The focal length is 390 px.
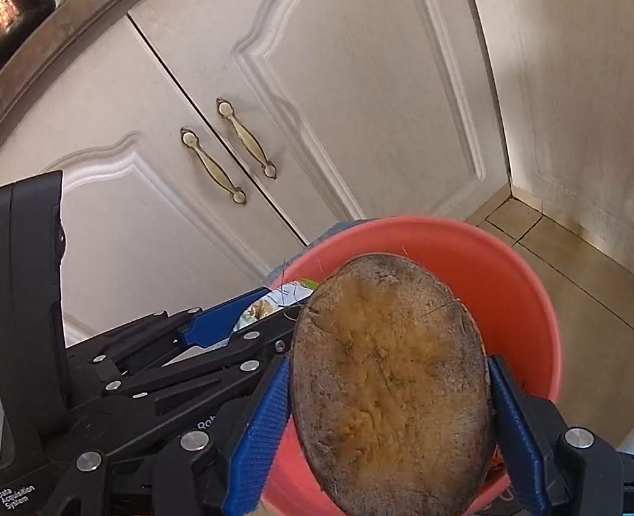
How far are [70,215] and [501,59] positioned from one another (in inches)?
25.30

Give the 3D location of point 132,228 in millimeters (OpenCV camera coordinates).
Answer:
(-235, -37, 449)

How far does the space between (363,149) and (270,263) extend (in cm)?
21.6

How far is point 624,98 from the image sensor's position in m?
0.34

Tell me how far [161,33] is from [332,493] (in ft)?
1.40

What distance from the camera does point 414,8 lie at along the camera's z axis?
43.7 cm

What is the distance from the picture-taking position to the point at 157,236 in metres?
0.47

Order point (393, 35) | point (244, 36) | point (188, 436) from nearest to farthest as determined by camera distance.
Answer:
point (188, 436) → point (244, 36) → point (393, 35)

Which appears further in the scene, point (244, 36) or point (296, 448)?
point (244, 36)

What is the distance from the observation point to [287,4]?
37.8 cm

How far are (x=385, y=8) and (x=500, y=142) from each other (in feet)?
1.24

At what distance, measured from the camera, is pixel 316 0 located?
1.267 ft

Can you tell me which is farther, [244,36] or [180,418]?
[244,36]

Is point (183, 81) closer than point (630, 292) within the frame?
Yes

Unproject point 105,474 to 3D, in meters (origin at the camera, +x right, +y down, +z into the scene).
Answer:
(-0.049, 0.046, 0.067)

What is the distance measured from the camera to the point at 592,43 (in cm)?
32.6

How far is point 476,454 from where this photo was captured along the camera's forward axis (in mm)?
87

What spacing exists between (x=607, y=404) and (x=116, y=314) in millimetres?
794

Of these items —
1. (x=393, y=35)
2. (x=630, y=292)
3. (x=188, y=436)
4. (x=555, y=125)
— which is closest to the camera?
(x=188, y=436)

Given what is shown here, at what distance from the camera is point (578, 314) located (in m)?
0.60

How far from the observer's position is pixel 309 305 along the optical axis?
12.4cm

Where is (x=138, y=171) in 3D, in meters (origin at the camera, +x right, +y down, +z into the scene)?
(-0.213, -0.100, 0.415)

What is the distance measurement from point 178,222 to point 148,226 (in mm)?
41
